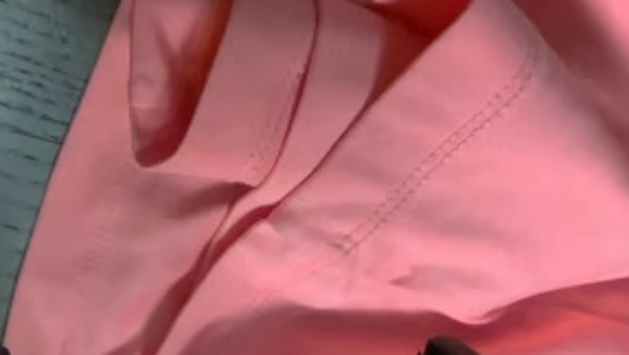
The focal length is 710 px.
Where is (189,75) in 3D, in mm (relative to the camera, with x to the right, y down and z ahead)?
(-26, -21, 142)

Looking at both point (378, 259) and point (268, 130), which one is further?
point (378, 259)

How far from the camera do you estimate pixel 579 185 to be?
16.5 cm

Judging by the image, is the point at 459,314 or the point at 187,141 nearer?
the point at 187,141

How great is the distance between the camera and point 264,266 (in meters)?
0.164

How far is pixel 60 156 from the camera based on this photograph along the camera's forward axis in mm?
161

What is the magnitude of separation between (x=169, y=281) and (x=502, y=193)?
0.256 feet

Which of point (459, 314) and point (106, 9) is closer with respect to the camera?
point (106, 9)

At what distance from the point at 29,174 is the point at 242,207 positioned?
0.171 feet

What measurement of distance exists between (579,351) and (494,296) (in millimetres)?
32

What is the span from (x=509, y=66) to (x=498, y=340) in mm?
79

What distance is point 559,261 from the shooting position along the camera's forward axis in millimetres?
178

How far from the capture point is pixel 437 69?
142 mm

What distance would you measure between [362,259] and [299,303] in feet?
0.066

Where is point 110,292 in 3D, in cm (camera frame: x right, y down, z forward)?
(-5.0, 2.8, 17.1)

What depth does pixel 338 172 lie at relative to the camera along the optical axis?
0.150 metres

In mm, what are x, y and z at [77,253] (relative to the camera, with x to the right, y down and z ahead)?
(-57, 18, 167)

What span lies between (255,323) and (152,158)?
0.052m

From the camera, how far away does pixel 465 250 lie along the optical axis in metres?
0.167

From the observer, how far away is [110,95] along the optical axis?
0.506 ft

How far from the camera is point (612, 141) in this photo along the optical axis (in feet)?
0.547
